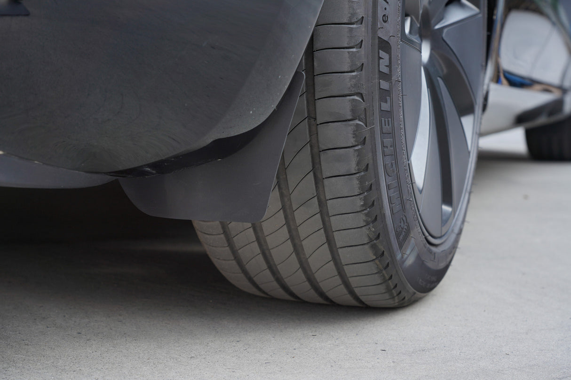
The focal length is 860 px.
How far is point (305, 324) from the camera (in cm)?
103.3
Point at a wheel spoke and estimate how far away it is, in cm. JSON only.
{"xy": [456, 146], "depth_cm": 122.1}
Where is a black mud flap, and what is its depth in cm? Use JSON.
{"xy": [222, 175], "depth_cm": 87.7}
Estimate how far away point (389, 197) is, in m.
0.97
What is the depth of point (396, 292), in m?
1.03
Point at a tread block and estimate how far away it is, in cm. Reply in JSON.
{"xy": [342, 134], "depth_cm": 91.5}
